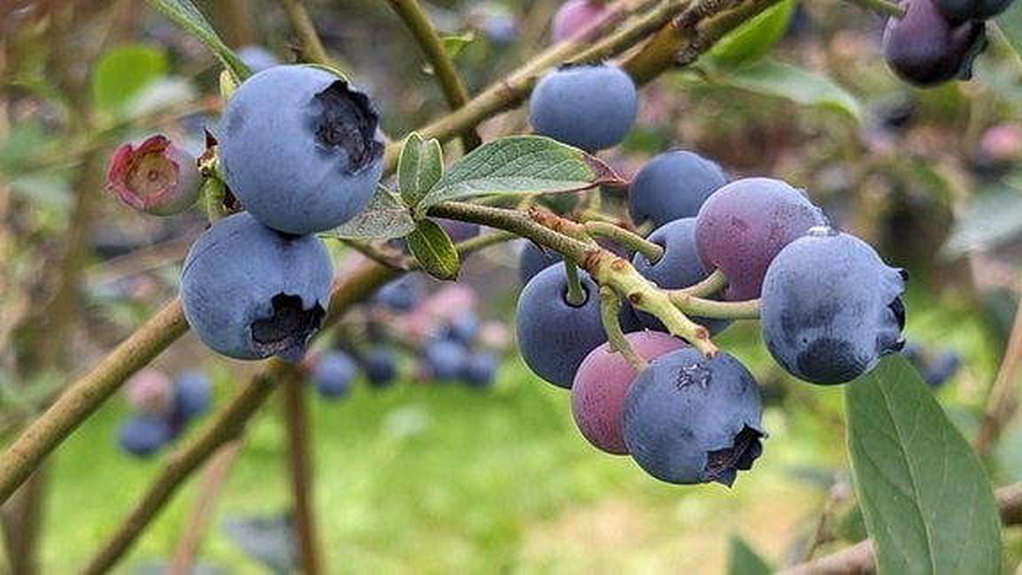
<question>Estimate the camera's range to the blueberry cluster at column 678, row 377.
A) 34.4 cm
B) 18.1 cm
C) 5.0 cm
D) 9.6 cm</question>
<answer>B</answer>
<question>Teleop here, how wide is the blueberry cluster at column 678, row 377 so I can set the jaws?
A) 1.7 cm
B) 3.5 cm</question>
<answer>B</answer>
<question>the blueberry at column 300, row 148 how wide</question>
<answer>1.6 cm</answer>
<question>How far away from the viewer does the green leaf at column 520, row 171 sit?
A) 43.9 cm
B) 19.1 cm
C) 28.9 cm</question>
<answer>B</answer>
